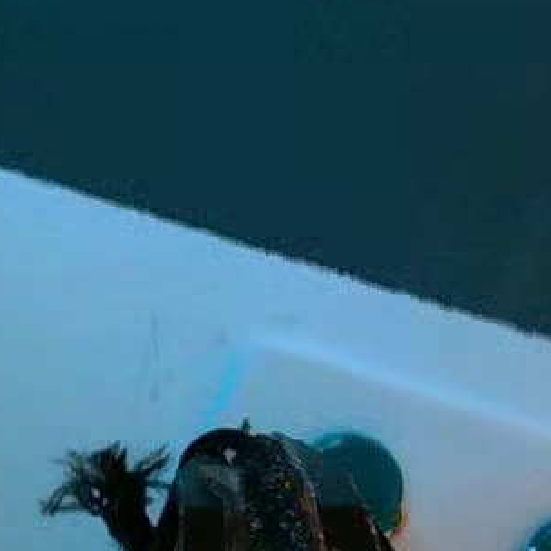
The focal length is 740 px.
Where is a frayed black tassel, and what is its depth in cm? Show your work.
Location: (111, 490)
Endpoints: (64, 465), (147, 506)
Size in pixels = √((147 - 64)² + (506 - 465)²) = 93 px
Real size ≈ 1.9 cm
Depth = focal length × real size / size in pixels = 740 × 1.9 / 93 = 15.1 cm
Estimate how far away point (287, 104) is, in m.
0.15
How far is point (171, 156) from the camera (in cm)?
15.8
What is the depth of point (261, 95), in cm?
15.5
